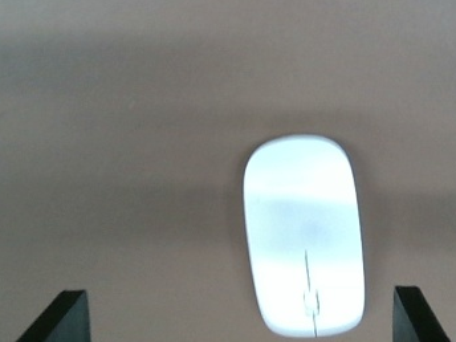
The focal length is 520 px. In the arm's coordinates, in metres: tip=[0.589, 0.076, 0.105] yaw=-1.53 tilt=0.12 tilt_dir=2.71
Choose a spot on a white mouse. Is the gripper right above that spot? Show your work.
White mouse: at (302, 218)
Going straight down, the gripper lands at: (267, 182)
Error right in the image ≈ 0.018 m
Error up in the image ≈ -0.019 m
Image right, in the arm's axes = (cos(yaw), sin(yaw)) = (cos(-1.53), sin(-1.53)) = (0.041, -0.999)
Image up, in the arm's axes = (-sin(yaw), cos(yaw)) = (0.999, 0.041)
Move = error right × image right + error up × image up = 0.018 × (0.041, -0.999) + (-0.019) × (0.999, 0.041) = (-0.018, -0.019) m
Target = tip + move = (0.589, 0.076) + (-0.018, -0.019) = (0.571, 0.057) m
Distance to move = √((-0.018)² + (-0.019)²) = 0.026 m
Lined up (within 0.02 m)? 0.026 ≥ 0.02, so no
